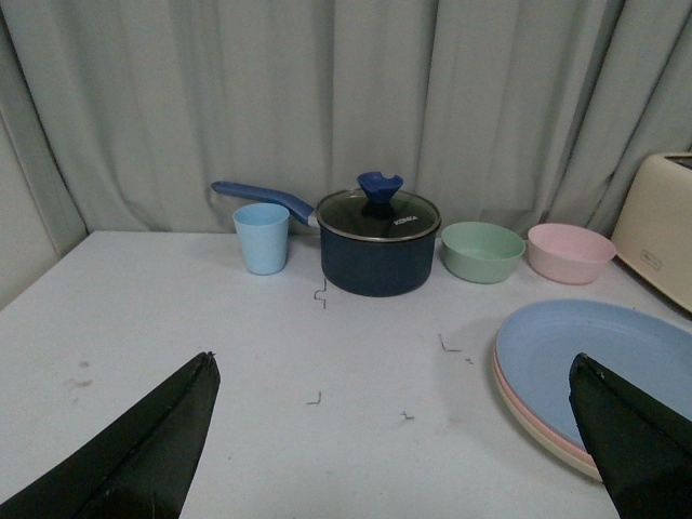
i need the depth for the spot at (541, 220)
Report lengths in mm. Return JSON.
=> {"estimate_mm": 696}
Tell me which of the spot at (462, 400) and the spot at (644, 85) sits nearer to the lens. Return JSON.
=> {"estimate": "spot at (462, 400)"}
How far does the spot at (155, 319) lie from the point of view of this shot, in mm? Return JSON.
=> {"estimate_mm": 532}
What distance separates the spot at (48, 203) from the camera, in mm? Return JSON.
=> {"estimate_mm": 619}
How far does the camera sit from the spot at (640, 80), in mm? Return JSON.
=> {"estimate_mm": 557}
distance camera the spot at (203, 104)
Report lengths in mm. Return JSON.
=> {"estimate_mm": 583}
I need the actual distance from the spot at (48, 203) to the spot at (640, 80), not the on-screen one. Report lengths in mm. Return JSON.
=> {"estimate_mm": 832}
